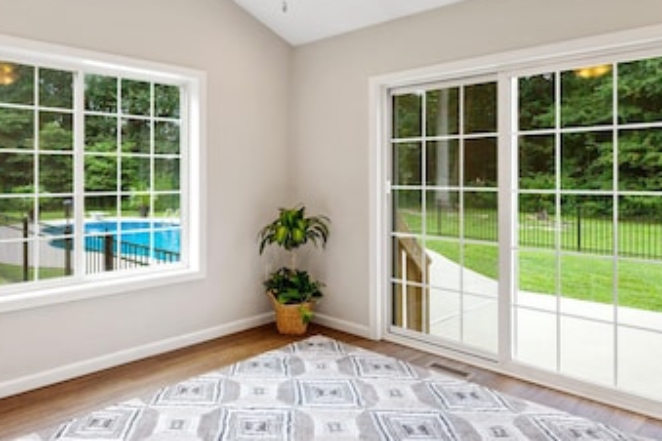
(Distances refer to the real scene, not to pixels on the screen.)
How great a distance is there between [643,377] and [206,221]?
110 inches

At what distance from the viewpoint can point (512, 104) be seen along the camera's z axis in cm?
370

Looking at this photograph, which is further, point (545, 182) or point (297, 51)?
point (297, 51)

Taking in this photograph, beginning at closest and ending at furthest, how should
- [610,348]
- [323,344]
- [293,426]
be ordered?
1. [293,426]
2. [610,348]
3. [323,344]

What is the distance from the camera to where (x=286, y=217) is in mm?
4382

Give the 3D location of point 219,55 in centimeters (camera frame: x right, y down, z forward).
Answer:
(-87, -127, 398)

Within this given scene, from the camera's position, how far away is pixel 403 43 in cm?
401

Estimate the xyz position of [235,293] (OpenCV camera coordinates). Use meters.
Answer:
(-0.80, 0.58, 4.30)

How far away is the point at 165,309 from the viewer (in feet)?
12.4

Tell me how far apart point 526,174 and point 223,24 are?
237 cm

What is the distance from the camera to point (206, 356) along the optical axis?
377 centimetres

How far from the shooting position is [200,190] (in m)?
3.94

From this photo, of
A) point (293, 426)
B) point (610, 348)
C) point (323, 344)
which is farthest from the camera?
point (323, 344)

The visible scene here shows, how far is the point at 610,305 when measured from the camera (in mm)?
3516

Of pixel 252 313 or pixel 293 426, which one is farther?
pixel 252 313

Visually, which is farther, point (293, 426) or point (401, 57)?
point (401, 57)

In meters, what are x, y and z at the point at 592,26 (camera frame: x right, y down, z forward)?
(1.40, -1.09, 3.29)

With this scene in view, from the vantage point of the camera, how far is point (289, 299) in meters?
4.36

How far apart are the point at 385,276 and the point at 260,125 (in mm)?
1553

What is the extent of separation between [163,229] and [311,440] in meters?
1.92

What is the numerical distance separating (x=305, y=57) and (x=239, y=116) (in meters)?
0.83

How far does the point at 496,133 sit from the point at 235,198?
1907mm

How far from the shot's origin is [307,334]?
443 centimetres
